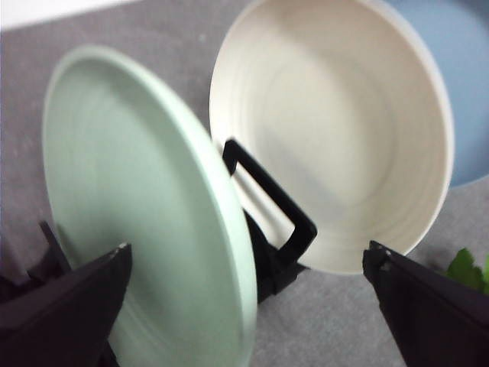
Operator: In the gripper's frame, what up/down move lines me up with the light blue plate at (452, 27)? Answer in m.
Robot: up 0.095 m
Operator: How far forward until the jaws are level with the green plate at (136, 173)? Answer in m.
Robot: 0.079 m
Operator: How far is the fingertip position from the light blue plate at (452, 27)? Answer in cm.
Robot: 31.8 cm
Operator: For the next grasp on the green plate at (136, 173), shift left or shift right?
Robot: left
